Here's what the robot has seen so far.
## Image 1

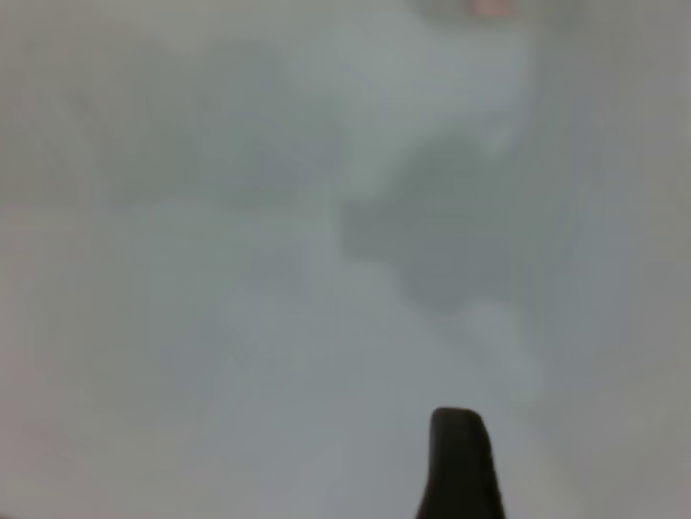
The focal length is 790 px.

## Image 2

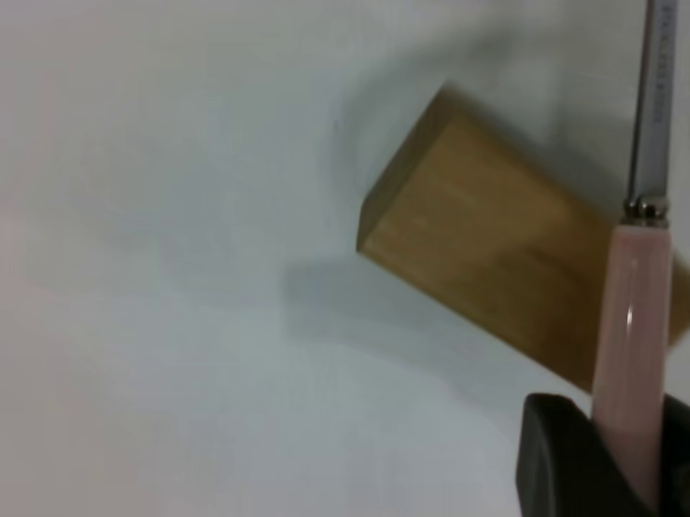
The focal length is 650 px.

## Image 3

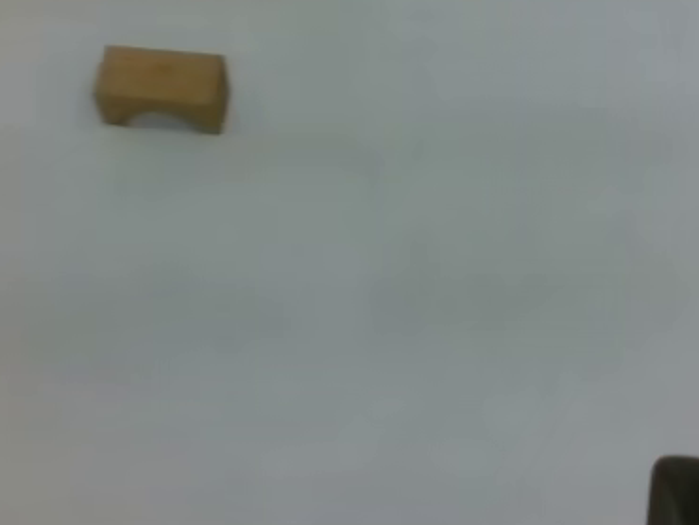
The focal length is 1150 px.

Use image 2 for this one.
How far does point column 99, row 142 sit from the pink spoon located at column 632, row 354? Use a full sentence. The distance separating the pink spoon located at column 632, row 354 and point column 99, row 142 is roughly 5.1 in.
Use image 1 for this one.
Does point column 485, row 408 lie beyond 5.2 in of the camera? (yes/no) yes
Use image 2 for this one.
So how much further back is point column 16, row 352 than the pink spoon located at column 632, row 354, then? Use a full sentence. Measured from the camera, point column 16, row 352 sits behind the pink spoon located at column 632, row 354 by 2.9 in.
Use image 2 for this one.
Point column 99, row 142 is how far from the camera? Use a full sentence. In camera coordinates, point column 99, row 142 has a depth of 6.5 in.
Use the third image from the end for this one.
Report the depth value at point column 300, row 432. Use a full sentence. The camera is separated from point column 300, row 432 by 12.1 in.
